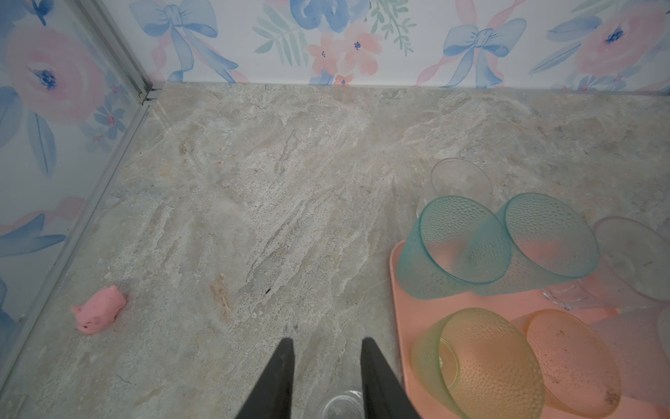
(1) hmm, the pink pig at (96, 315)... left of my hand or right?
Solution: left
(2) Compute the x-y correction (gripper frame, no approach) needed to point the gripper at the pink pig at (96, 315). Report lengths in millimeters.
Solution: left by 253mm, then down by 119mm
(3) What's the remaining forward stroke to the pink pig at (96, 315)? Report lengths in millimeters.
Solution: 125mm
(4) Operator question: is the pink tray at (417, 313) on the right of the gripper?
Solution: yes
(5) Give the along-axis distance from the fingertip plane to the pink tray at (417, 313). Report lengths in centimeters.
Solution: 14.1cm
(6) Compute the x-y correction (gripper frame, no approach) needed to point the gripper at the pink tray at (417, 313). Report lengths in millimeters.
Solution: right by 108mm, then down by 139mm
